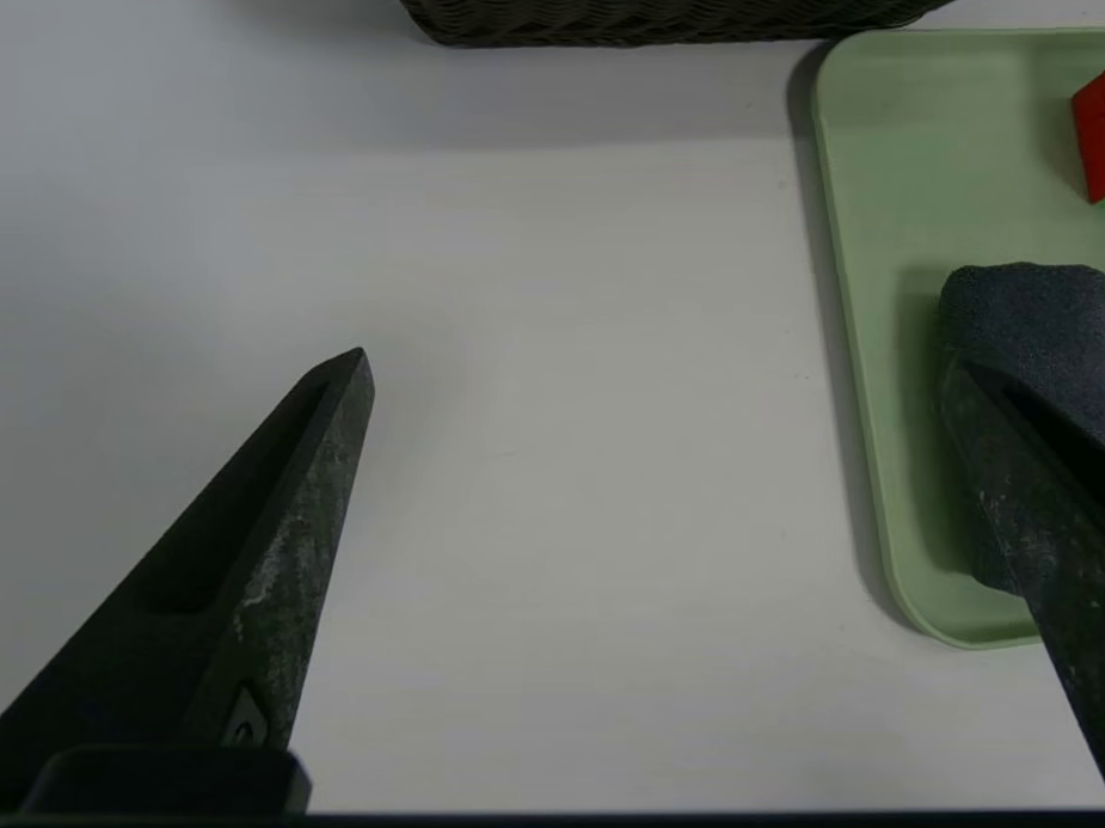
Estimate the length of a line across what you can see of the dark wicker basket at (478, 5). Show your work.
True size: about 22.2 cm
Opposite edges: (405, 7), (938, 7)
Apparent size = 938 - 405 = 533 px
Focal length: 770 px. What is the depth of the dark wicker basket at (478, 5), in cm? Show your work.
Depth = focal length * true size / apparent size = 770 * 22.2 / 533 = 32.1 cm
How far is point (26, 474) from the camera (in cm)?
28.3
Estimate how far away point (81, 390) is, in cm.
29.1
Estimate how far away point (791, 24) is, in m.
0.336
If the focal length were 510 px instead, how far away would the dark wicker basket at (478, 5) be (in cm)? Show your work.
Depth = focal length * true size / apparent size = 510 * 22.2 / 533 = 21.2 cm
